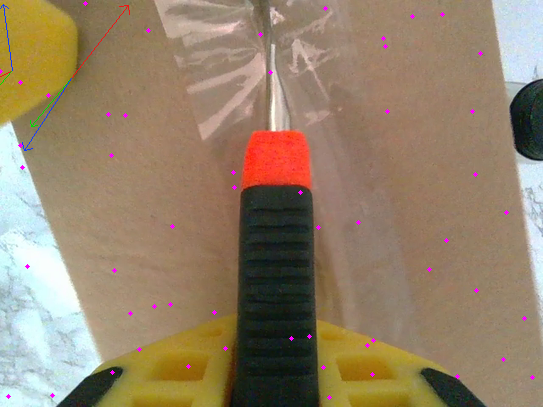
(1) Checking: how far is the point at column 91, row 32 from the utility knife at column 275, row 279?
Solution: 78 mm
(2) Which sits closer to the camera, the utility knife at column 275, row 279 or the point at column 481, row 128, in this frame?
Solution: The utility knife at column 275, row 279
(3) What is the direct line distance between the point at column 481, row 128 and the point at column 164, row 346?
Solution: 102 mm
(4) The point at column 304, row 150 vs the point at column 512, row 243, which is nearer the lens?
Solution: The point at column 304, row 150
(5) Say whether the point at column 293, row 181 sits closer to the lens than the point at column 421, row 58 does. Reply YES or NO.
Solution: YES
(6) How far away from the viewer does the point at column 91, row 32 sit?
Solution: 84 mm
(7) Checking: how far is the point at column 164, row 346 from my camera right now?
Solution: 72 mm
